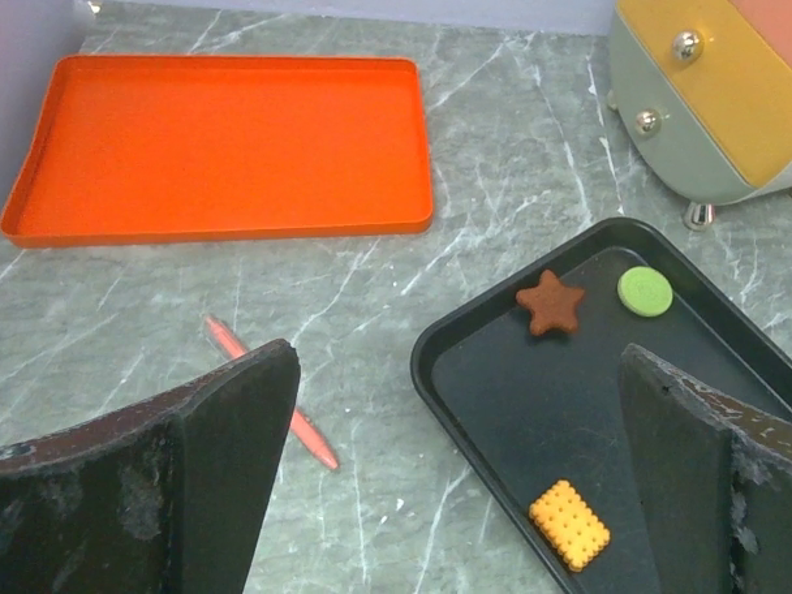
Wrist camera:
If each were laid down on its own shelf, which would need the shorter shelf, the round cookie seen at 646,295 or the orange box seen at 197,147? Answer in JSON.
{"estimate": "the round cookie"}
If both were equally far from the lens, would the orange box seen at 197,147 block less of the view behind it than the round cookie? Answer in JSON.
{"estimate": "no"}
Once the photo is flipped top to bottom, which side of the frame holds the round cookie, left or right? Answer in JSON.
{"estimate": "right"}
